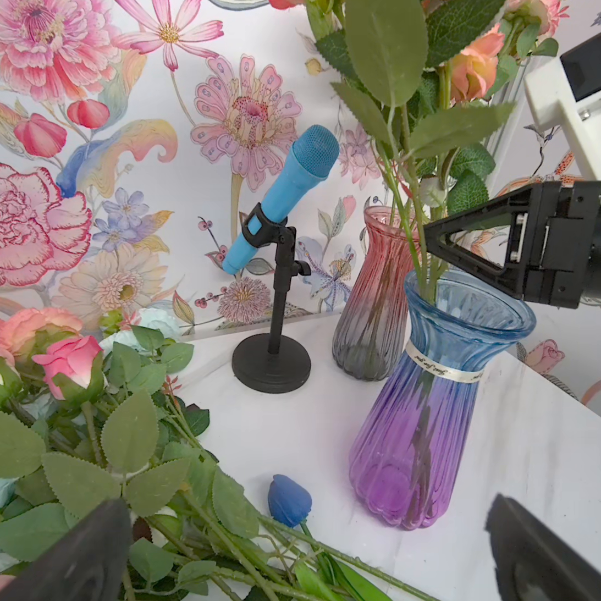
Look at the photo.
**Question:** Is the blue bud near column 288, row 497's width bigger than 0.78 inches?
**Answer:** yes

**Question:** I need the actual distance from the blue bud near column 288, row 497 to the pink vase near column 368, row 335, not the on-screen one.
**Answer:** 9.5 inches

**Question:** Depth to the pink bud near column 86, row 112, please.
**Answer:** 15.6 inches

